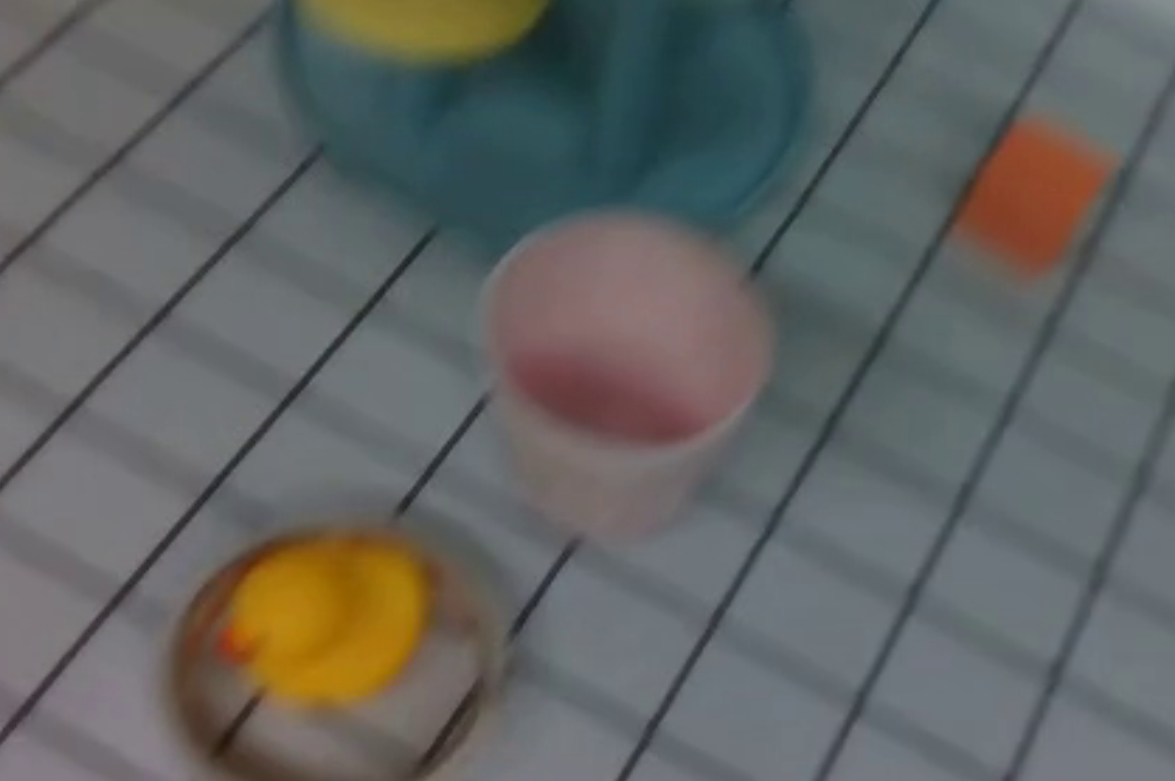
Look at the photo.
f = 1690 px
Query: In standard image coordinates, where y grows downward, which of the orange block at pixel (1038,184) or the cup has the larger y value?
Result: the cup
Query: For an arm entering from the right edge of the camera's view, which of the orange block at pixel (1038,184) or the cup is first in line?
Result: the orange block
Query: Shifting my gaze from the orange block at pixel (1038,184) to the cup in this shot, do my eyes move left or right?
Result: left
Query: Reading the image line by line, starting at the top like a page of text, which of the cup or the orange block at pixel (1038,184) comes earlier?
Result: the orange block
